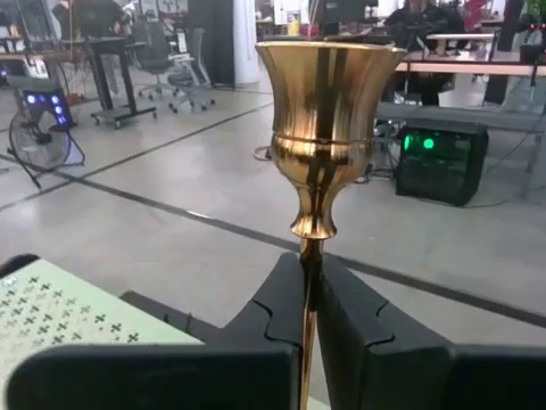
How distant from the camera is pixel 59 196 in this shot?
2795mm

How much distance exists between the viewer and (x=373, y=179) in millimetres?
2816

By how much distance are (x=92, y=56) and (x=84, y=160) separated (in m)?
1.40

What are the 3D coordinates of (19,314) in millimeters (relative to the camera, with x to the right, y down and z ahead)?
(-166, 72, 242)

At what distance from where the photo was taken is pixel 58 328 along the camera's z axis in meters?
0.23

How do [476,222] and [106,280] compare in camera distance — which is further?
[476,222]

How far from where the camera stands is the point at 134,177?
3062 millimetres

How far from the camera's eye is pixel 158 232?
7.496 feet

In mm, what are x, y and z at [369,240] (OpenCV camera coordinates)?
(537, 201, 2076)

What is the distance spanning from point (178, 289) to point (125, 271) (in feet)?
1.15

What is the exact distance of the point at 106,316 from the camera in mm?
238

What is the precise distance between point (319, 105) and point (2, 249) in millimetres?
2663

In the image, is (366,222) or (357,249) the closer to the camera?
(357,249)

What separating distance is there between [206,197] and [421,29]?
1747 millimetres

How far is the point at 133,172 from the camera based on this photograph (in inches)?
123.63

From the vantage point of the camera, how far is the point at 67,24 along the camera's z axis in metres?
3.95

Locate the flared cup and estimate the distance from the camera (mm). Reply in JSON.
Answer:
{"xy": [329, 103], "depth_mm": 85}

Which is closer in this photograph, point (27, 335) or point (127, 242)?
point (27, 335)
